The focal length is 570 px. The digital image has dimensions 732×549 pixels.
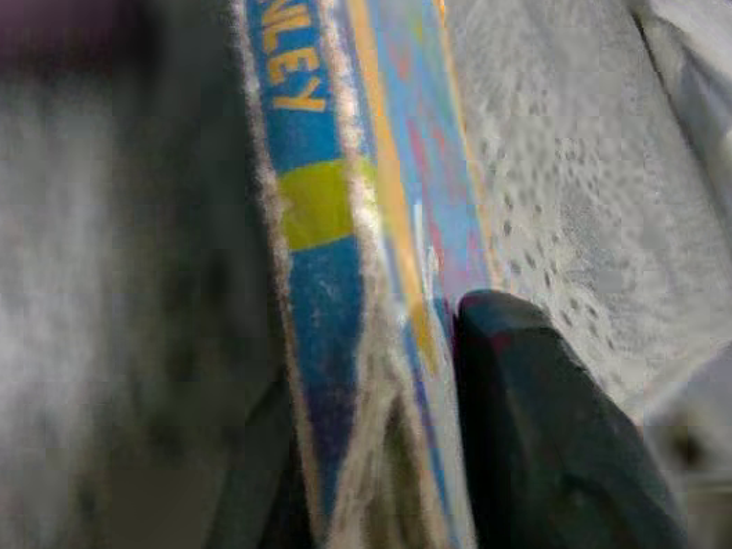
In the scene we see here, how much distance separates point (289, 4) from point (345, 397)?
0.046m

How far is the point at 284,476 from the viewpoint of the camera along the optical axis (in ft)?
0.210

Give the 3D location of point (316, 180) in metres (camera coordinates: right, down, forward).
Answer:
(-0.006, -0.010, 0.062)

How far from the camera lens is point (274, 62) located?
0.214 ft

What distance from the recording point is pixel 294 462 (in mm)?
65

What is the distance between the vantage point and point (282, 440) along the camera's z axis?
2.67 inches

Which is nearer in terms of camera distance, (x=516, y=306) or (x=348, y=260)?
(x=348, y=260)

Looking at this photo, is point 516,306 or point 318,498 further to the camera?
point 516,306

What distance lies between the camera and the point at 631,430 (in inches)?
2.42

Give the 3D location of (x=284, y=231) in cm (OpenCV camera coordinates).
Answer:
(-0.9, -0.5, 6.4)

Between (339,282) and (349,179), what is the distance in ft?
0.038

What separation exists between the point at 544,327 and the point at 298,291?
35 millimetres

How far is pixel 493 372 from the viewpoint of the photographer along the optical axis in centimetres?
6.9

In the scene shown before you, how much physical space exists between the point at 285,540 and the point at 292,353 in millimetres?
20

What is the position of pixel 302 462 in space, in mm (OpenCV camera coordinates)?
(-7, 21, 63)

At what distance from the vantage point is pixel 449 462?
0.202 feet

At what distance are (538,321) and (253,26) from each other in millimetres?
54

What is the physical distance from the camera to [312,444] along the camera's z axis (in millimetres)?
60

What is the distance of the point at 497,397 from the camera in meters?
0.067

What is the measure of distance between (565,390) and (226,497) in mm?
42
